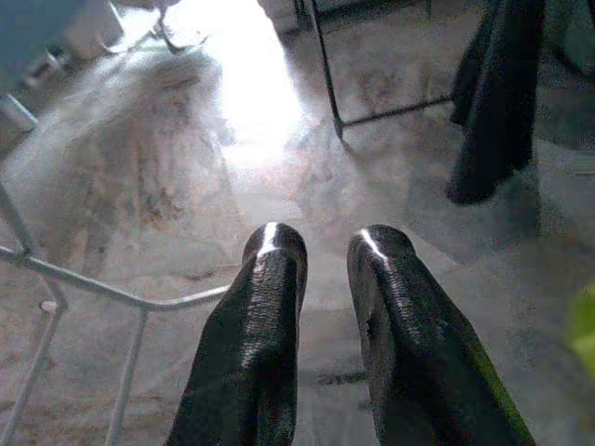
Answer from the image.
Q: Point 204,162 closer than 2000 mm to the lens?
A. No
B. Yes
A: B
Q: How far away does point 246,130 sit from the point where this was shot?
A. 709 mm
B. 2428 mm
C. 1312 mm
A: C
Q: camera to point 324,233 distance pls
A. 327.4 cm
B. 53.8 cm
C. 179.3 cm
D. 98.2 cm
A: D
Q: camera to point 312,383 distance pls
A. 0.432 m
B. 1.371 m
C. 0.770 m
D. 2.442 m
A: C
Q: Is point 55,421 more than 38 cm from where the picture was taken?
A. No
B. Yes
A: B
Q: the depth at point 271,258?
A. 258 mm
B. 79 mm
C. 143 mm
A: B
